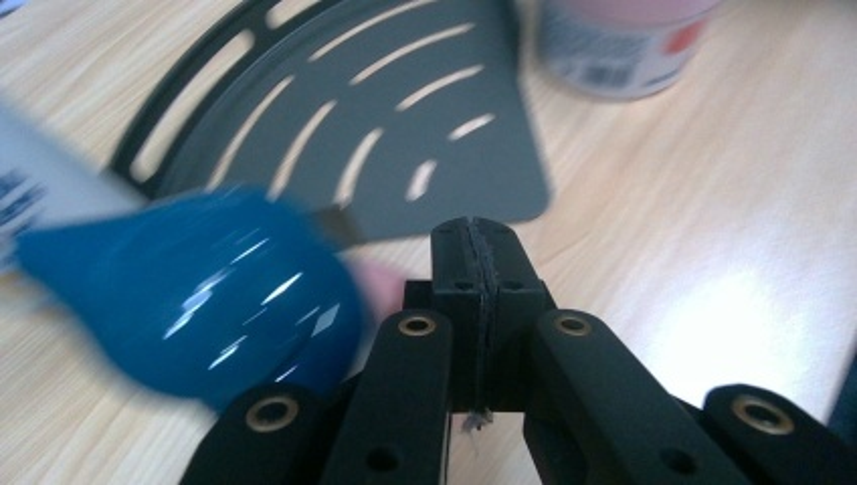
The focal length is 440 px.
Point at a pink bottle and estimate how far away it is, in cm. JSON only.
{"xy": [617, 45], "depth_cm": 22.7}
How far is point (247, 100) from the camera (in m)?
0.286
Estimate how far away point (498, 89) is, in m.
0.266
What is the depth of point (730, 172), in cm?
22.6
